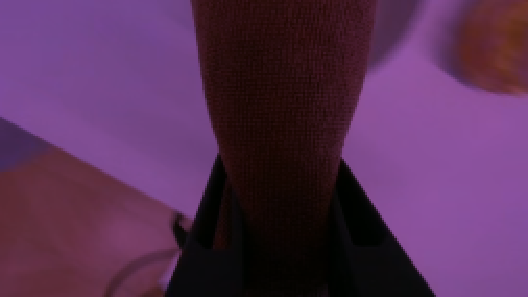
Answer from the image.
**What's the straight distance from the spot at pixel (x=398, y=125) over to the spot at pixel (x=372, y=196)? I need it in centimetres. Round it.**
approximately 7 centimeters

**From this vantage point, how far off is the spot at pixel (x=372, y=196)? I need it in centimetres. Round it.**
approximately 28 centimeters

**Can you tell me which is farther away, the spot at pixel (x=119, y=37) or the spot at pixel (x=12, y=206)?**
the spot at pixel (x=12, y=206)

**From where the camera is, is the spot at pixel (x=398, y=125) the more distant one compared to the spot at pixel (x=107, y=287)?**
no

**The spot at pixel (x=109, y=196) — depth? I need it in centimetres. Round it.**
approximately 118 centimeters

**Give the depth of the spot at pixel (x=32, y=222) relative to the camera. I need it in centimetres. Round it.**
approximately 124 centimeters

